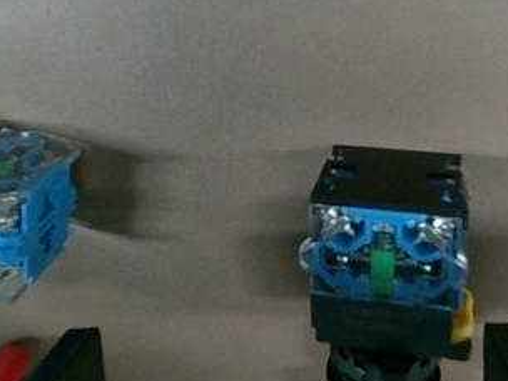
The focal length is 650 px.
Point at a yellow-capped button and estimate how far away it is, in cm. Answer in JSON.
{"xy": [383, 318], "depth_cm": 14.6}
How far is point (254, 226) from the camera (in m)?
0.179
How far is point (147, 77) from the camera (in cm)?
16.6
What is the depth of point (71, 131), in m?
0.178
